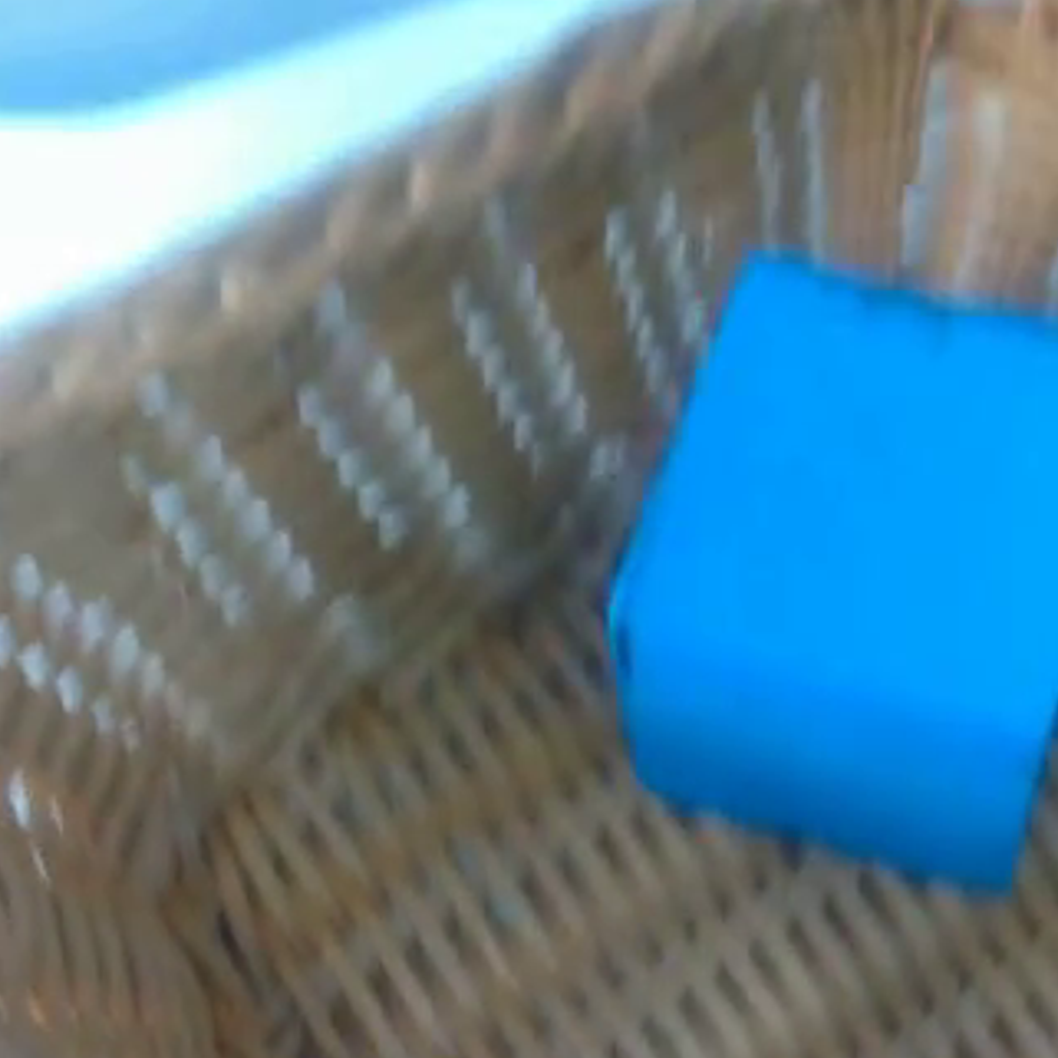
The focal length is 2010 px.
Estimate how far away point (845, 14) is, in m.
0.25
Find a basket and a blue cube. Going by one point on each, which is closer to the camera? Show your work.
Basket: pixel (262, 987), depth ≈ 25.1 cm
Blue cube: pixel (875, 525), depth ≈ 21.8 cm
Depths: 21.8 < 25.1
Answer: blue cube
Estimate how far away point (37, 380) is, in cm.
22.7
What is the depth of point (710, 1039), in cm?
24.9
